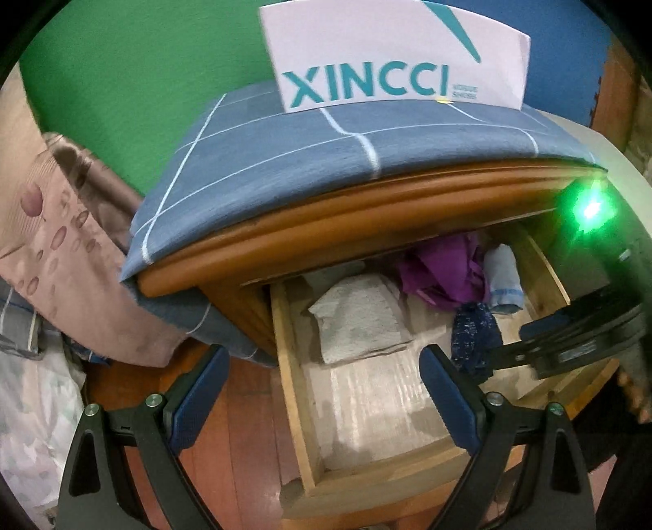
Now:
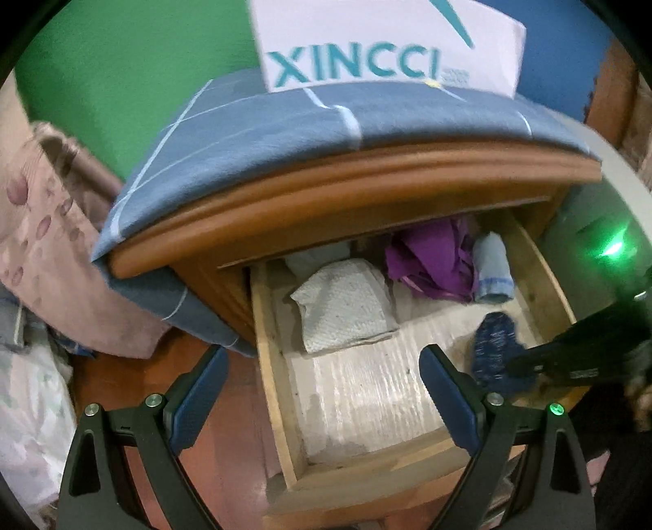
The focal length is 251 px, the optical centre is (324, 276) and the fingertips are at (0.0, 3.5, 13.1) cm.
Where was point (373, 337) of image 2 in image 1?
[388, 348]
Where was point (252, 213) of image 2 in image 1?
[275, 239]
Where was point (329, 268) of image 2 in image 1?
[345, 282]
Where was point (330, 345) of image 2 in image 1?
[347, 356]
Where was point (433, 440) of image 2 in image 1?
[444, 447]
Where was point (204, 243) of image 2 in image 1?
[230, 266]
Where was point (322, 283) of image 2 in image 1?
[339, 298]
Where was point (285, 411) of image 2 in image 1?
[303, 419]
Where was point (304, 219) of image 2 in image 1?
[323, 244]
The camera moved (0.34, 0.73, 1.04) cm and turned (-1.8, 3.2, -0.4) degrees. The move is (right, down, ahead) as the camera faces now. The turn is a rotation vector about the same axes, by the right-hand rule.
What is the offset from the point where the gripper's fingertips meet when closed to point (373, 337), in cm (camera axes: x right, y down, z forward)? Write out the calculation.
In image 1: (388, 348)
Lens distortion: small
Corrected for the turn = (388, 348) rotated by (1.8, -3.2, 0.4) degrees = (372, 339)
Parallax in y = 339 - 337 = 2 px, too small to triangulate
Estimated depth ≈ 27.7 cm
Right of the camera ≈ 5.5 cm
Down from the camera ≈ 6.9 cm
From the fingertips = (right, down, depth) - fingertips = (5.5, 6.9, 27.7) - (0.0, 3.5, 13.1) = (5.5, 3.4, 14.6) cm
If I closed now, would that point be between the fingertips? no
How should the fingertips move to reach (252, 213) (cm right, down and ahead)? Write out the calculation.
In image 1: (275, 239)
Lens distortion: too large to triangulate
Estimated depth ≈ 11.1 cm
Right of the camera ≈ -3.4 cm
Down from the camera ≈ -3.0 cm
From the fingertips = (right, down, depth) - fingertips = (-3.4, -3.0, 11.1) - (0.0, 3.5, 13.1) = (-3.4, -6.5, -2.0) cm
If I closed now, would that point be between the fingertips? no
